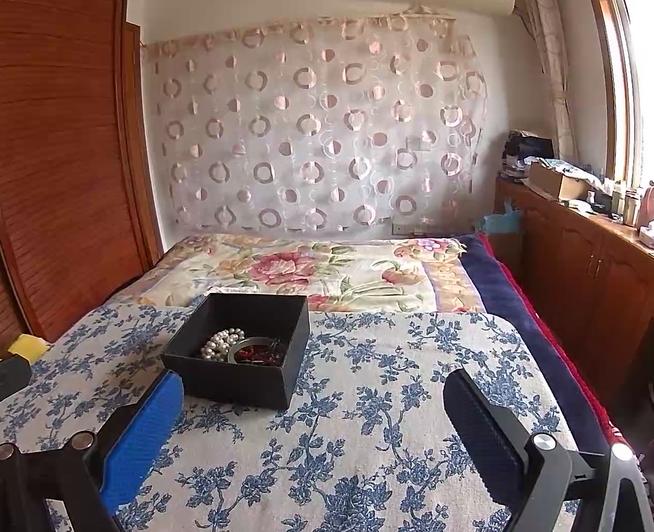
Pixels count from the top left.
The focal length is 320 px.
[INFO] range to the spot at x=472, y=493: 18.7 centimetres.
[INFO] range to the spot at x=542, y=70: 158.3 centimetres.
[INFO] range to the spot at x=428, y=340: 37.6 centimetres.
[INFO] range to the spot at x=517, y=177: 179.7 centimetres.
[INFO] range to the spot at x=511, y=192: 178.2 centimetres.
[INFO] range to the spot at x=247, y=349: 33.0 centimetres.
